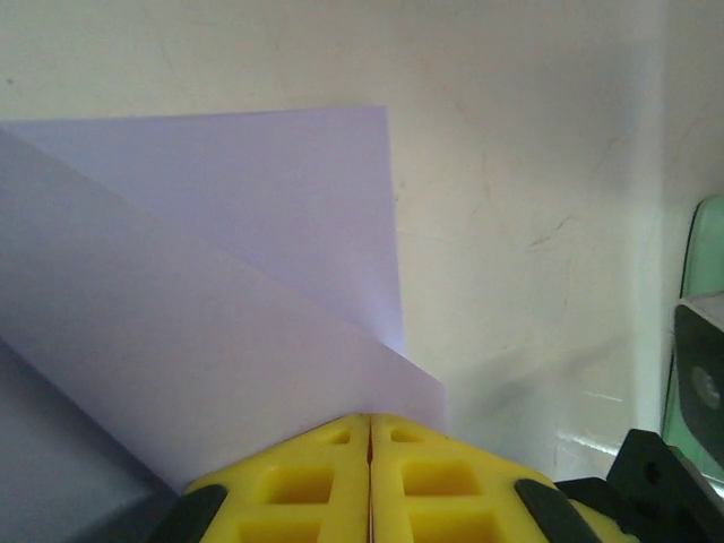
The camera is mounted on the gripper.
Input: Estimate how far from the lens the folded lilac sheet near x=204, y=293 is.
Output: Its depth is about 6.9 cm.
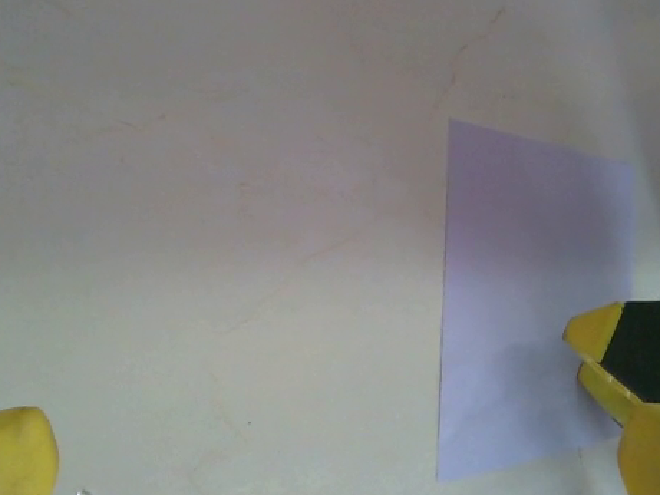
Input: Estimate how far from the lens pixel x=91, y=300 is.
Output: Its depth is about 20.4 cm.
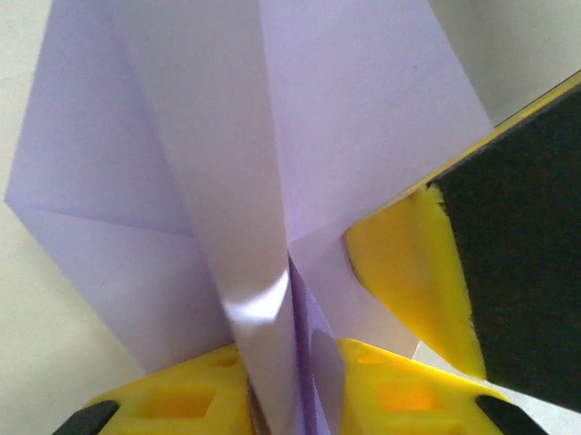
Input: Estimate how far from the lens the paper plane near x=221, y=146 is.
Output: Its depth is about 9.1 cm.
